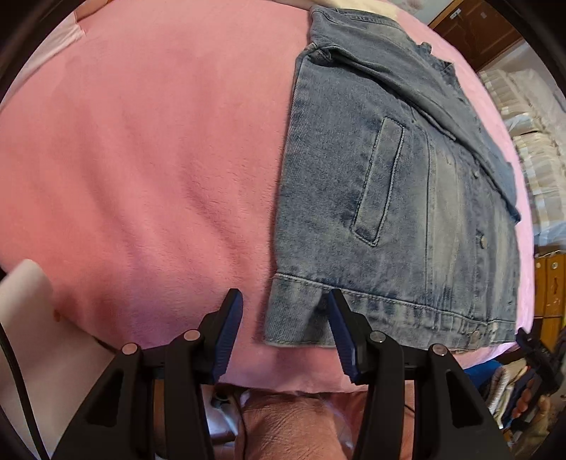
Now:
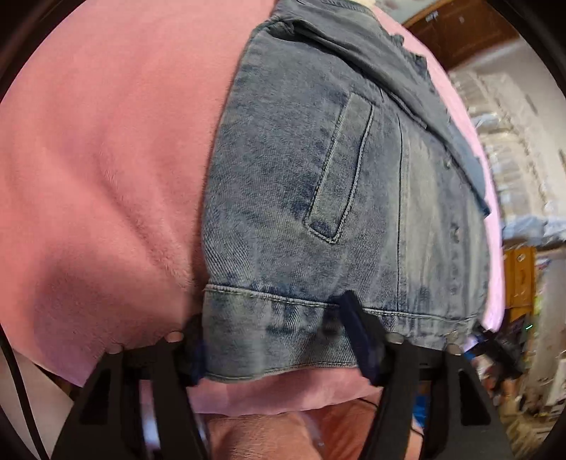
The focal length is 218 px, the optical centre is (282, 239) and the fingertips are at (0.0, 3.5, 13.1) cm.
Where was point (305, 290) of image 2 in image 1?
[352, 282]
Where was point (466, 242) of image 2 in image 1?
[491, 249]
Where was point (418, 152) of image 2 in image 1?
[445, 166]
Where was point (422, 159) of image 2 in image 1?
[449, 173]
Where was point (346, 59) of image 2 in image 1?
[379, 81]
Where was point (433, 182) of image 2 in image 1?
[459, 193]
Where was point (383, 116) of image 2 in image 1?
[412, 137]
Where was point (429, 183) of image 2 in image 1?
[455, 194]
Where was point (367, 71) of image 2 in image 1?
[398, 91]
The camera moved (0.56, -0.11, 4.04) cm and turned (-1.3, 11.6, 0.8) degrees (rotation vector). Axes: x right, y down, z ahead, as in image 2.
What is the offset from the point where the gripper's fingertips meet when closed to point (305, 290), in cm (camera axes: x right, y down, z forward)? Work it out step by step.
Match in image 1: (352, 282)
Lens distortion: small
Without the rotation = (352, 282) rotated by (1.3, -11.6, -0.8) degrees = (306, 275)
Shift in y = 275 − 290 = -15 px
Pixels from centre = 275 − 239 = 36 px
Depth = (focal length × move down − pixels from centre × move ahead) ÷ shift = (218 × (-0.11) − 36 × 4.04) ÷ (-15) = (-23.98 − 145.44) ÷ (-15) = -169.42 ÷ (-15) = 11.3 cm
Right of the camera = (x − centre x) × depth ÷ focal length = (305 − 282) × 11.3 ÷ 218 = 1.2 cm
Down from the camera = (y − centre y) × depth ÷ focal length = (290 − 239) × 11.3 ÷ 218 = 2.6 cm
Offset = (right, down, depth) − fingertips = (1.2, 2.6, 11.3) − (0.0, 3.5, 13.1) = (1.2, -0.9, -1.8) cm
Is that point where the fingertips would close? maybe
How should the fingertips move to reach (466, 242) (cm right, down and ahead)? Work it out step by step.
Match in image 1: (491, 249)
Lens distortion: too large to triangulate
Estimated depth ≈ 20.4 cm
Right of the camera ≈ 23.5 cm
Down from the camera ≈ 0.4 cm
Offset = (right, down, depth) − fingertips = (23.5, 0.4, 20.4) − (0.0, 3.5, 13.1) = (23.5, -3.1, 7.3) cm
Is that point where the fingertips would close? no
